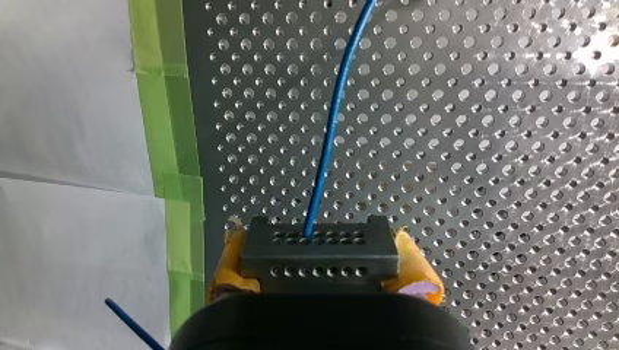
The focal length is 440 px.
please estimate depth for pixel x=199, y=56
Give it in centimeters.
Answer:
about 38.4 cm
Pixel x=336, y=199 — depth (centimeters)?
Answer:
about 40.2 cm
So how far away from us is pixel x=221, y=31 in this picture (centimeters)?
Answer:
about 37.3 cm
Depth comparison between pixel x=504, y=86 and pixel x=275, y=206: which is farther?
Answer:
pixel x=275, y=206
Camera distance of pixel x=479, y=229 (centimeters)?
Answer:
about 38.6 cm
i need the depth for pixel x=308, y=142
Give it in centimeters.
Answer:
about 39.0 cm
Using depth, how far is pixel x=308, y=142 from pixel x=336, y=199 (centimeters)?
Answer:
about 5.8 cm
